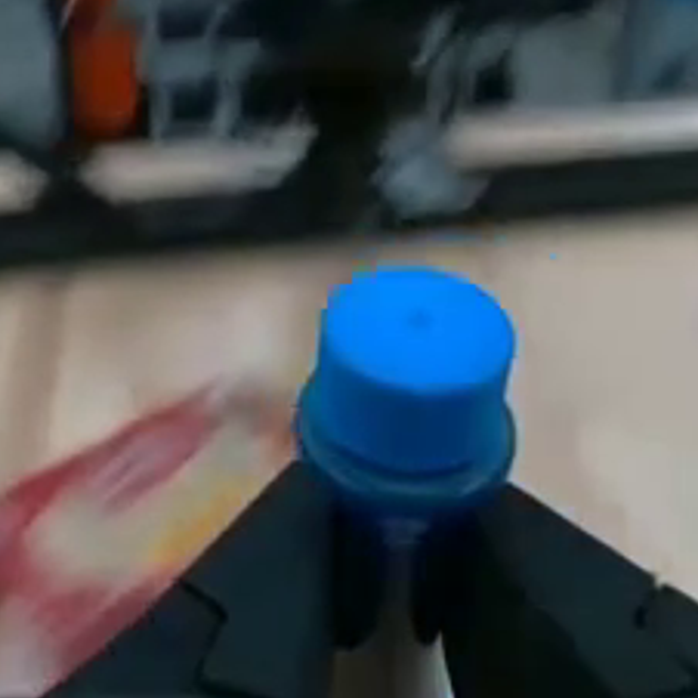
- grip width for the blue cap: 18 mm.
